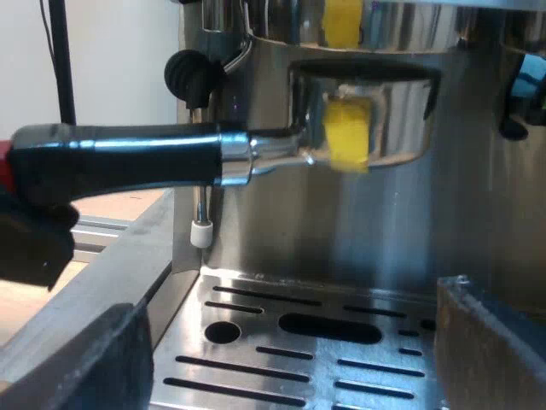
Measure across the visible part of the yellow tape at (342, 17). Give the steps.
Actual span ≈ 1.2 cm
Edges: (322, 22), (359, 24)
Span in the image = sqrt((359 - 322)^2 + (24 - 22)^2) = 37 px
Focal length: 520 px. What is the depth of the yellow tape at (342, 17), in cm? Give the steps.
Depth = focal length * actual span / span in the image = 520 * 1.2 / 37 = 16.9 cm
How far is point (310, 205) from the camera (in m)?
0.305
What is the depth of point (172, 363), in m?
0.255
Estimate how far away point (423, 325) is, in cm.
29.5
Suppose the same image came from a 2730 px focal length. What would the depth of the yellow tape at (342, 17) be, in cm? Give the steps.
Depth = focal length * actual span / span in the image = 2730 * 1.2 / 37 = 88.5 cm
